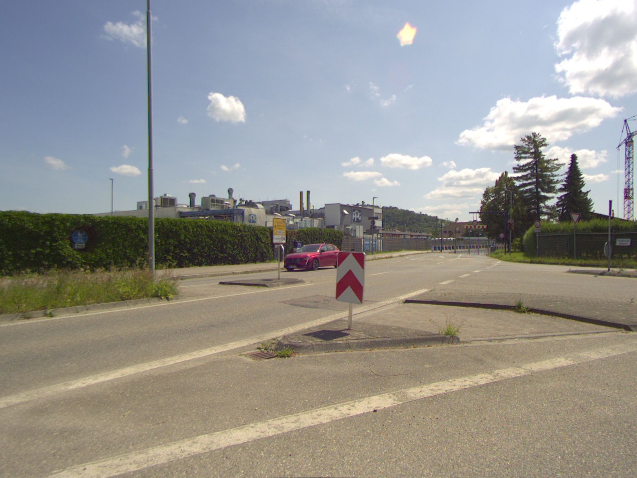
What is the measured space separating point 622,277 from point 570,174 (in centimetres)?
5545

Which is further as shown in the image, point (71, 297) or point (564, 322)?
point (71, 297)

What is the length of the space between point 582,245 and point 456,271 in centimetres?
1654

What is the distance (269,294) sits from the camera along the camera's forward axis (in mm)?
10067

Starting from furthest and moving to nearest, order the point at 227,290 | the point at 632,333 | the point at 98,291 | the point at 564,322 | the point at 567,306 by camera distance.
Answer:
the point at 227,290 → the point at 98,291 → the point at 567,306 → the point at 564,322 → the point at 632,333

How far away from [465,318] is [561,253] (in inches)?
1024

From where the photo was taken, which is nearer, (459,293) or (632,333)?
(632,333)

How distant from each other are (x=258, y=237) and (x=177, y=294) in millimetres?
16580

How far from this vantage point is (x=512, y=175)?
6549cm

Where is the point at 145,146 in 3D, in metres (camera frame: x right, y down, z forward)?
(-4.38, -2.24, 9.94)

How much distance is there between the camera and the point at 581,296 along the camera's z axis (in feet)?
30.7

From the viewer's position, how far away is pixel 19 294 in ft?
23.7

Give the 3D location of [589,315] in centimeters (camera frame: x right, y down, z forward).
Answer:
(493, 134, 711)

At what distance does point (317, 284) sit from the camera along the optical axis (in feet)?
40.7

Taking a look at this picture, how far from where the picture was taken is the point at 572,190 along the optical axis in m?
60.4

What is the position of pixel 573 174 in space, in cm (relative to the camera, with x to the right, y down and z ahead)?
(3887, -948, 5984)

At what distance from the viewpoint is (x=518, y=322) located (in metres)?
6.89

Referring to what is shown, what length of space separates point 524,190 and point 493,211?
24.7 ft

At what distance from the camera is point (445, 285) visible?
11.5 meters

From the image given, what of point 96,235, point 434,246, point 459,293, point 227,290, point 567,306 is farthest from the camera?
point 434,246

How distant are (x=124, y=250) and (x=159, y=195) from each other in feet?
175

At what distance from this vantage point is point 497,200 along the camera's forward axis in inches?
2469

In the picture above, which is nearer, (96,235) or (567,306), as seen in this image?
(567,306)
